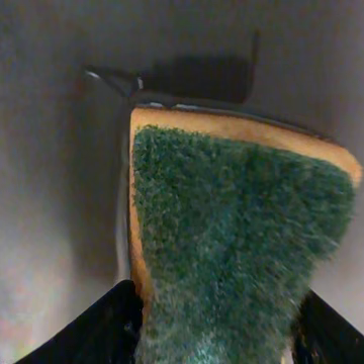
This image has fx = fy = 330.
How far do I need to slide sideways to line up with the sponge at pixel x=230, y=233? Right 0.5 centimetres.
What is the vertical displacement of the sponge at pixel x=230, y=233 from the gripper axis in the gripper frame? Up 2.7 centimetres.
